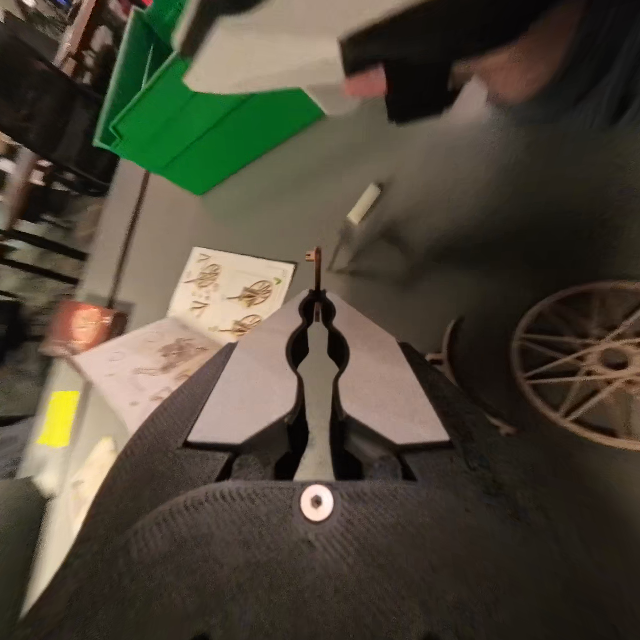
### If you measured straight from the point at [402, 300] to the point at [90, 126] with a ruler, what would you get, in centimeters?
I'd say 224.3 cm.

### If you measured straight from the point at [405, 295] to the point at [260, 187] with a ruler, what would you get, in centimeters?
I'd say 19.4 cm.

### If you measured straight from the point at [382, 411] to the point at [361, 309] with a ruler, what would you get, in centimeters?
I'd say 11.1 cm.

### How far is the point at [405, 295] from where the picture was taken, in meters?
That's 0.164 m.

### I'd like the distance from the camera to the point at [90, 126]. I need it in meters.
Roughly 1.551 m.

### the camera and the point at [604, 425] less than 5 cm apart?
No

